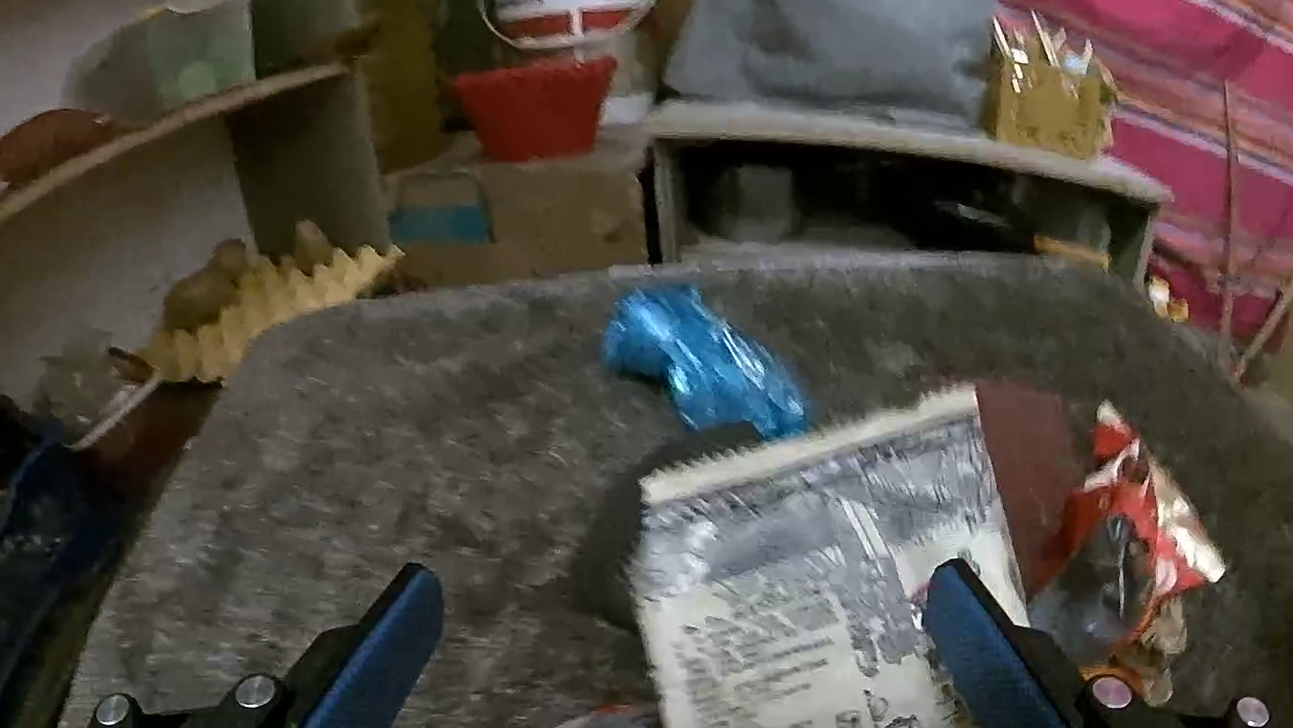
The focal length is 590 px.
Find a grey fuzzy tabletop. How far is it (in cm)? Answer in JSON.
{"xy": [375, 453], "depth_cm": 27.9}
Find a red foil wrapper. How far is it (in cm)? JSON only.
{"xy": [1132, 520], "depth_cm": 11.4}
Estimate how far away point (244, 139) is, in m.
0.621
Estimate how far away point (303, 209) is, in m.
0.677
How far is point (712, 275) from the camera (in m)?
0.404
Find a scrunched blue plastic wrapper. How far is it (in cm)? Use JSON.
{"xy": [702, 367], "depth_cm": 28.6}
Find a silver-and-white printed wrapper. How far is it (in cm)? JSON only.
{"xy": [805, 626], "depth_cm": 12.8}
